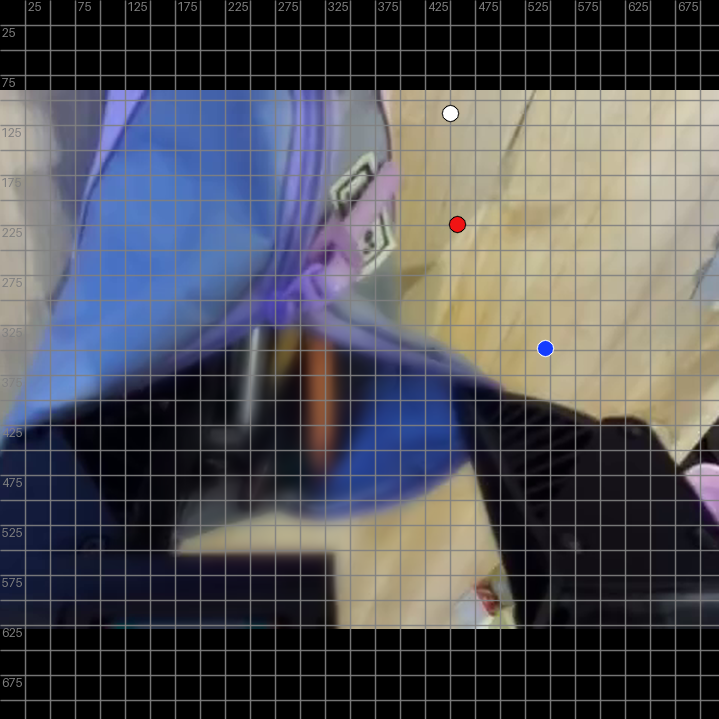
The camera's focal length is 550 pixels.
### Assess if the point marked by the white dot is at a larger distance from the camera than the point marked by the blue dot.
no

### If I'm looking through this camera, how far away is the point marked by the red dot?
around 0.247 meters

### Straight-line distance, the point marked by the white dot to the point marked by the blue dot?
around 0.162 meters

